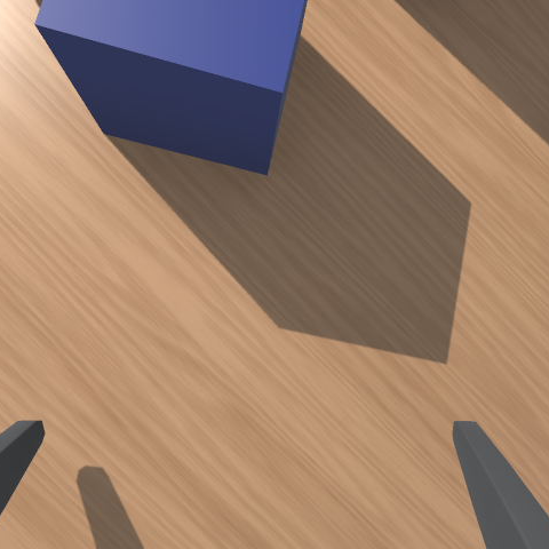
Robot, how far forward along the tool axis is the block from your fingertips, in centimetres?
1.1 cm.
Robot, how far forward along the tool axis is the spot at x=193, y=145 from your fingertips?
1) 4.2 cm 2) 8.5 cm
1
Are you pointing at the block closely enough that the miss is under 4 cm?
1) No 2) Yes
1
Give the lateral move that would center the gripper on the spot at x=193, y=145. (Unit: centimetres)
Left: 1.7 cm.
